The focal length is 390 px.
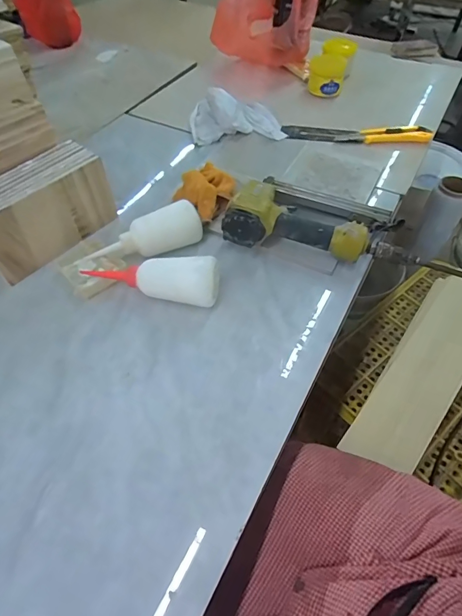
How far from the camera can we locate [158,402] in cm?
43.1

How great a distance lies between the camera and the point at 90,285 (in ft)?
1.74

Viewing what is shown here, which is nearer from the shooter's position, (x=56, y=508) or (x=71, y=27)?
(x=56, y=508)

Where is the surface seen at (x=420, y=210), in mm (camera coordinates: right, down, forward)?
(599, -307, 1228)

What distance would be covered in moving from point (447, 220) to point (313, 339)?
980 mm

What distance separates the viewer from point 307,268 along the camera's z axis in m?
0.55

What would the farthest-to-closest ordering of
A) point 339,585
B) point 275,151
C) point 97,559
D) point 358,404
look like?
point 358,404, point 275,151, point 339,585, point 97,559

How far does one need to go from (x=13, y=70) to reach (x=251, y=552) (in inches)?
26.28

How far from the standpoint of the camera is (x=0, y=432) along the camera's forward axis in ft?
1.36

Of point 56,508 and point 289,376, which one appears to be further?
point 289,376

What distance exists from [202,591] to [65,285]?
1.301 ft

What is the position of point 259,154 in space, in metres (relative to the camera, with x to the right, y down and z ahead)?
(0.053, -0.283, 0.719)

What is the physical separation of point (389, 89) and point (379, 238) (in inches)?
23.67

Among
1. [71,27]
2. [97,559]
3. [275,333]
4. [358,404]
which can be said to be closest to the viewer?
[97,559]

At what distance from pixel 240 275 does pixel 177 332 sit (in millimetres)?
128

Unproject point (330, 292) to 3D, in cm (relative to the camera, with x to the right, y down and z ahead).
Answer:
(13.4, -2.1, 52.4)

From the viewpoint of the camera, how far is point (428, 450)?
786mm

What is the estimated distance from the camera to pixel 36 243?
53.6cm

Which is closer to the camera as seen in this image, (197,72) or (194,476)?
(194,476)

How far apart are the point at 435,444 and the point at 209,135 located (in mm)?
771

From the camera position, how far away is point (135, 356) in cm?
46.8

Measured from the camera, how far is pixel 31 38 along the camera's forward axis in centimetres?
103.2

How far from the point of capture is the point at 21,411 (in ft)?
1.40
